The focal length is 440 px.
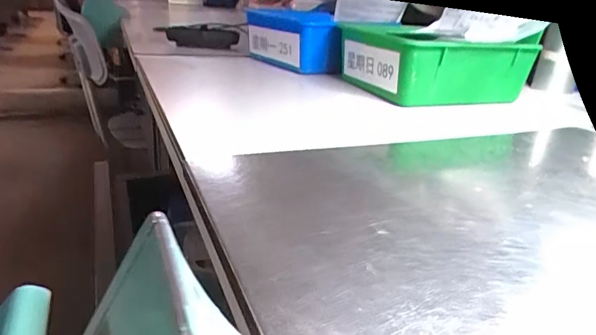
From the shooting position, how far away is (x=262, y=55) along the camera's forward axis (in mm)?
615

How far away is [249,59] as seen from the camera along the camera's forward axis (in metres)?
0.689

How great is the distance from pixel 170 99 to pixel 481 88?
1.851 feet

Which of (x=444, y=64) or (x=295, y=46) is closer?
(x=444, y=64)

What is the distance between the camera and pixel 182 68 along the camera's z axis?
0.654 m

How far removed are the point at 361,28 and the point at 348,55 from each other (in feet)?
0.143

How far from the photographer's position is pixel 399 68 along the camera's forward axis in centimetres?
42.8

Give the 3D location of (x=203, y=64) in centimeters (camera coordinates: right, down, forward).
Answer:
(-14.4, -15.6, 66.0)

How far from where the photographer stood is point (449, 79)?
437 mm

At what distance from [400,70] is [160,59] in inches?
13.66

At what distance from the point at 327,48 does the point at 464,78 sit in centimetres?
18.5

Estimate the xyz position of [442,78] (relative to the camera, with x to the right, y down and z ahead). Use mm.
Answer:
(144, -89, 434)

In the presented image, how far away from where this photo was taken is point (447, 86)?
44.0 cm

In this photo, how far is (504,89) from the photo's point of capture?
0.471 metres

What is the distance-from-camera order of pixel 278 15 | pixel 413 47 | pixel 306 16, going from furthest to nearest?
1. pixel 306 16
2. pixel 278 15
3. pixel 413 47

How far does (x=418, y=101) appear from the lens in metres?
0.442

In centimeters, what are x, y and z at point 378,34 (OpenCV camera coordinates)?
(10.3, -16.9, 55.6)

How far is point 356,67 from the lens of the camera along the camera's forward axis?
0.507 meters

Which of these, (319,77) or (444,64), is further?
(319,77)

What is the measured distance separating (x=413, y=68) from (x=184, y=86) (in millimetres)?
447

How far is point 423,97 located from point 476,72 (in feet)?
0.198

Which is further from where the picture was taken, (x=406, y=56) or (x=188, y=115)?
(x=188, y=115)

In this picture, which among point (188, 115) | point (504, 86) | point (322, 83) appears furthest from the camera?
point (188, 115)
